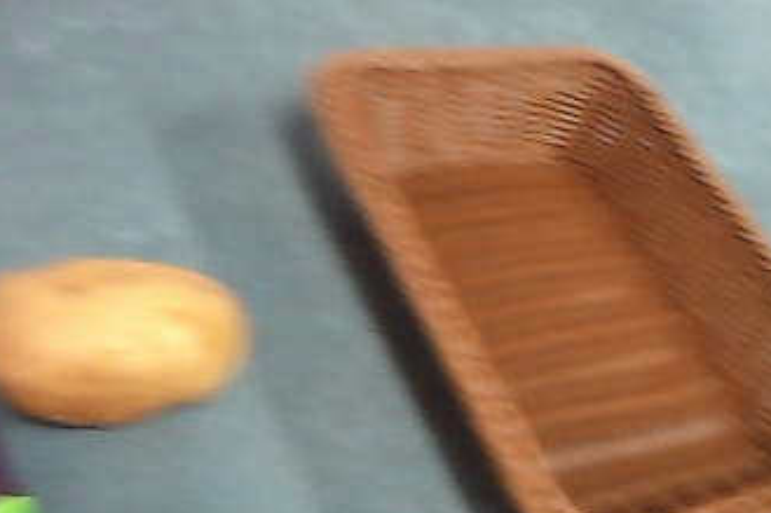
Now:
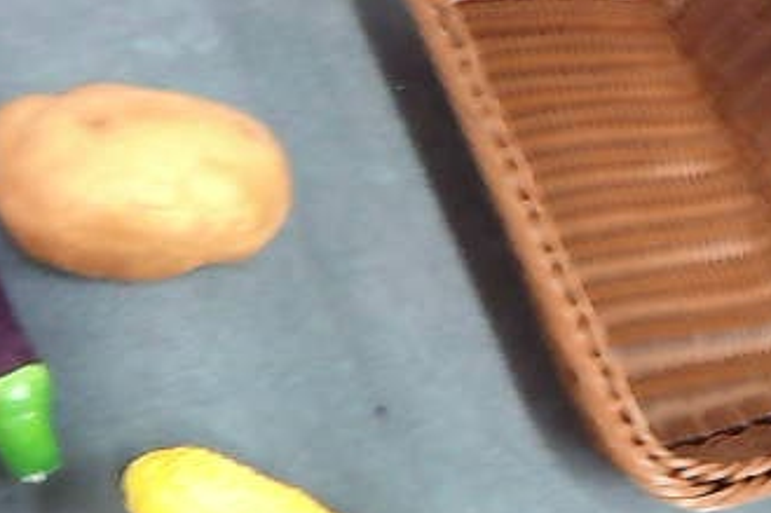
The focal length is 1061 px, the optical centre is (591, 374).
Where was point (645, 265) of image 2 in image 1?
[574, 378]
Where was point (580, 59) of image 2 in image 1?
[505, 211]
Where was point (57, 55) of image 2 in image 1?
[42, 246]
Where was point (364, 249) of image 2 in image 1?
[315, 384]
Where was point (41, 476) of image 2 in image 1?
out of view
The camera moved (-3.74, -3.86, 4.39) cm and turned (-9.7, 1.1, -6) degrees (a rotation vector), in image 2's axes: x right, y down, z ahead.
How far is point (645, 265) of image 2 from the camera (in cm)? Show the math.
Match in image 1: (574, 378)
Lens distortion: small
Corrected for the turn = (574, 378) rotated by (9.7, -1.1, 6) degrees = (562, 194)
Shift in x = 562 − 645 = -83 px
Pixels from centre = 562 − 591 = -29 px
Depth = (focal length × move right − pixels from centre × move ahead) ÷ shift = (1061 × (-3.74) − (-29) × 4.39) ÷ (-83) = (-3968.14 − (-127.31)) ÷ (-83) = -3840.83 ÷ (-83) = 46.3 cm
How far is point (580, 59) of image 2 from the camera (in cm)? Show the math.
Match in image 1: (505, 211)
Lens distortion: small
Corrected for the turn = (505, 211) rotated by (9.7, -1.1, 6) degrees = (508, 11)
Shift in x = 508 − 580 = -72 px
Pixels from centre = 508 − 591 = -83 px
Depth = (focal length × move right − pixels from centre × move ahead) ÷ shift = (1061 × (-3.74) − (-83) × 4.39) ÷ (-72) = (-3968.14 − (-364.37)) ÷ (-72) = -3603.77 ÷ (-72) = 50.1 cm
